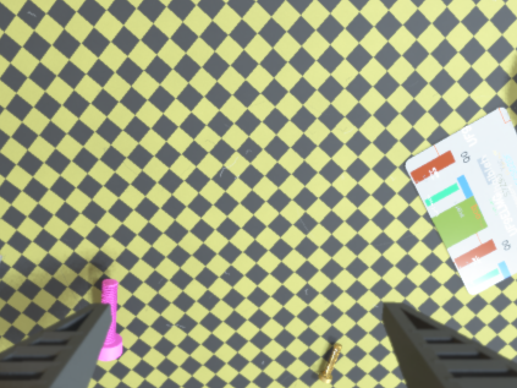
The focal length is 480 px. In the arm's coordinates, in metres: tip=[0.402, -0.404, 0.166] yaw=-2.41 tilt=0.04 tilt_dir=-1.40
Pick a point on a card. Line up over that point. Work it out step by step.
Card: at (484, 201)
Spot straight below the gripper: (241, 181)
Error right in the picture: about 0.124 m
Error up in the picture: about -0.010 m
Picture right, in the arm's axes = (cos(yaw), sin(yaw)) = (cos(-2.41), sin(-2.41)) = (-0.744, -0.668)
Picture up, in the arm's axes = (-sin(yaw), cos(yaw)) = (0.668, -0.744)
Move = error right * picture right + error up * picture up = 0.124 * (-0.744, -0.668) + (-0.010) * (0.668, -0.744) = (-0.099, -0.075) m
Goal = tip + move = (0.402, -0.404) + (-0.099, -0.075) = (0.303, -0.479) m
Distance to move = sqrt((-0.099)^2 + (-0.075)^2) = 0.124 m
Already lined up (within 0.02 m)? 0.124 >= 0.02, so no
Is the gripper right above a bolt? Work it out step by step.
Bolt: at (113, 338)
Spot straight below the gripper: (241, 181)
Error right in the picture: about -0.067 m
Error up in the picture: about -0.082 m
Picture right, in the arm's axes = (cos(yaw), sin(yaw)) = (cos(-2.41), sin(-2.41)) = (-0.744, -0.668)
Picture up, in the arm's axes = (-sin(yaw), cos(yaw)) = (0.668, -0.744)
Move = error right * picture right + error up * picture up = -0.067 * (-0.744, -0.668) + (-0.082) * (0.668, -0.744) = (-0.005, 0.106) m
Goal = tip + move = (0.402, -0.404) + (-0.005, 0.106) = (0.397, -0.298) m
Distance to move = sqrt((-0.005)^2 + 0.106^2) = 0.106 m
Lined up (within 0.02 m)? 0.106 >= 0.02, so no
